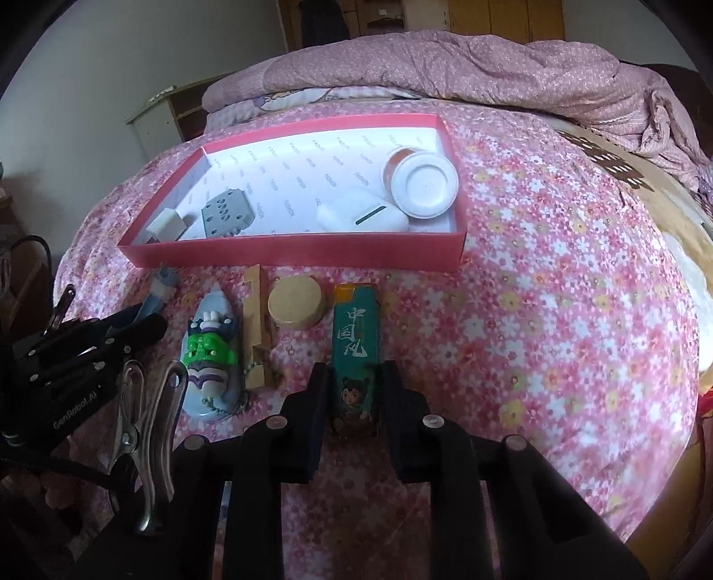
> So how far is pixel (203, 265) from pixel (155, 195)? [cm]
13.2 cm
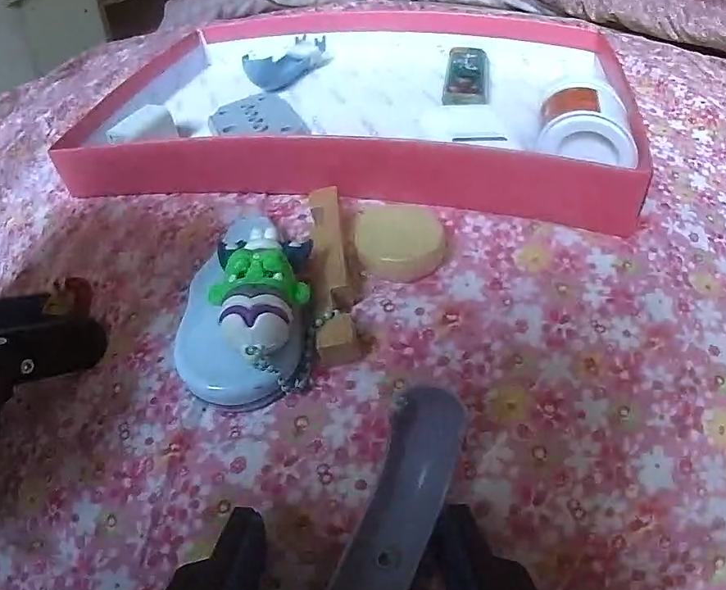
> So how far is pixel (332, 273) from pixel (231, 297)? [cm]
3.9 cm
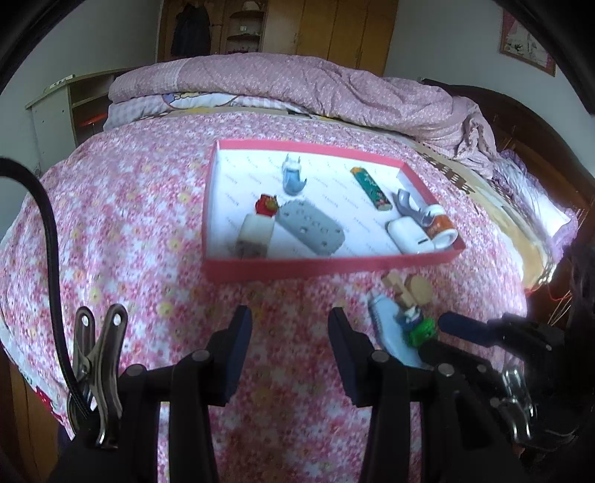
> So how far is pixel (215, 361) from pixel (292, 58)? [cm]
100.0 cm
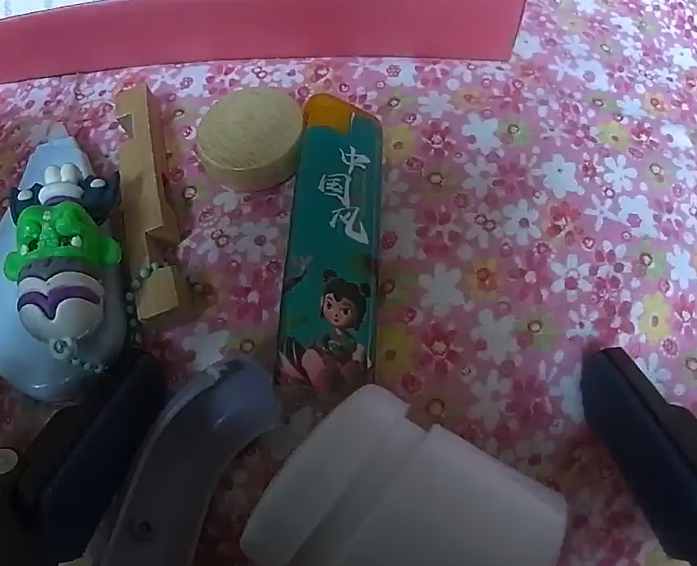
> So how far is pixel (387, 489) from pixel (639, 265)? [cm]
9.4 cm
